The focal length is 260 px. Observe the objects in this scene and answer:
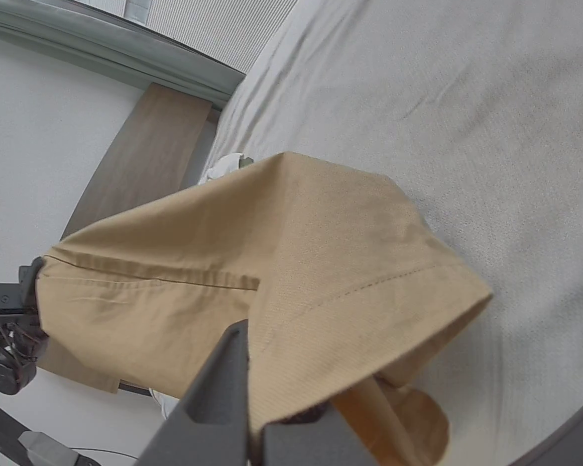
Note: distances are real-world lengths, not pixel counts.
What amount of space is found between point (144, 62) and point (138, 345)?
4.835ft

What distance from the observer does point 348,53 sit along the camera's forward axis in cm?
33.0

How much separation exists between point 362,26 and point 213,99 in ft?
4.093

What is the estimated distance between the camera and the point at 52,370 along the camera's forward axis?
63.8 cm

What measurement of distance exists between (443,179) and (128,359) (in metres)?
0.260

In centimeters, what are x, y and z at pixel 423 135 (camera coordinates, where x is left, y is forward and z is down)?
(-11.2, 19.5, -7.7)

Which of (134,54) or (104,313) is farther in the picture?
(134,54)

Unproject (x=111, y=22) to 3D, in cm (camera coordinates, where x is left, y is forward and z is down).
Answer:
(95.0, 88.3, -111.3)

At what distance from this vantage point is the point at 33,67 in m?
0.818

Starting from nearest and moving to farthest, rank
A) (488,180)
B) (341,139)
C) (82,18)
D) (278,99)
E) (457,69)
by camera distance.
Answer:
1. (488,180)
2. (457,69)
3. (341,139)
4. (278,99)
5. (82,18)

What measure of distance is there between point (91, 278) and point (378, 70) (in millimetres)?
376

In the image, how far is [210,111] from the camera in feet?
4.484

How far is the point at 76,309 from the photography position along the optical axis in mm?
174

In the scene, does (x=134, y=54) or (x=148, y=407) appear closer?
(x=148, y=407)

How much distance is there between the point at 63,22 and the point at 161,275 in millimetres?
1601

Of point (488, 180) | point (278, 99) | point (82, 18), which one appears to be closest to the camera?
point (488, 180)

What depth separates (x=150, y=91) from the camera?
3.857 feet

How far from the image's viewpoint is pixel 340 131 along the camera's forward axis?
305 mm

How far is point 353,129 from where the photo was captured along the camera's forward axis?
0.281 m

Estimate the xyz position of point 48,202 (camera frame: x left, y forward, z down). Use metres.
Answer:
(1.022, 0.797, -0.092)

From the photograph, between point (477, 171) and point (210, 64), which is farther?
point (210, 64)

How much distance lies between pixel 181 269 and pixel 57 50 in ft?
5.734

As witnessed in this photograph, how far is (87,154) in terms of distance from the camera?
3.094ft
